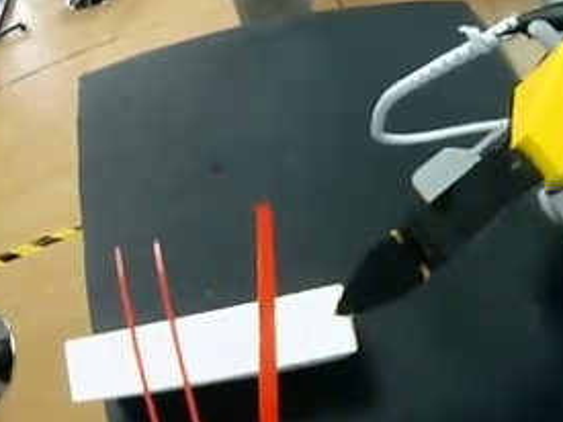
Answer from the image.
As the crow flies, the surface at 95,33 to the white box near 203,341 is 75.6 inches.
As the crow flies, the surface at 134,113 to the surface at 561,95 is 23.6 inches.
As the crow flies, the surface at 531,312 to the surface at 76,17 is 89.0 inches.
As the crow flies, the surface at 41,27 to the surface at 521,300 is 93.6 inches.
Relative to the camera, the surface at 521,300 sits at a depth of 18.6 inches.
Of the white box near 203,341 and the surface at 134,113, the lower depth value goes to the white box near 203,341.
